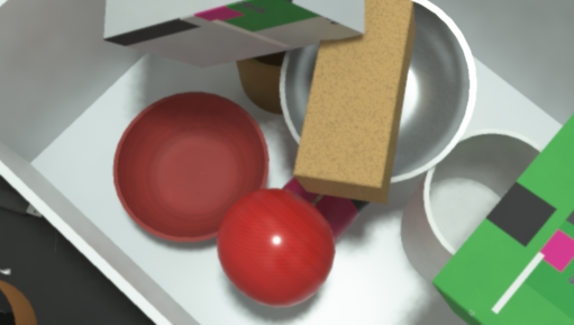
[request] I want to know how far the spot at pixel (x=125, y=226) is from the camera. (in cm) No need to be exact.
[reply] Approximately 54 cm.
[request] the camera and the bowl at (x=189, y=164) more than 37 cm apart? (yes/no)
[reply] Yes.
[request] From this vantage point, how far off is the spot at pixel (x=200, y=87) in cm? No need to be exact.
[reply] Approximately 57 cm.
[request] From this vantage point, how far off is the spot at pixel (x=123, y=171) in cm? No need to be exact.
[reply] Approximately 52 cm.
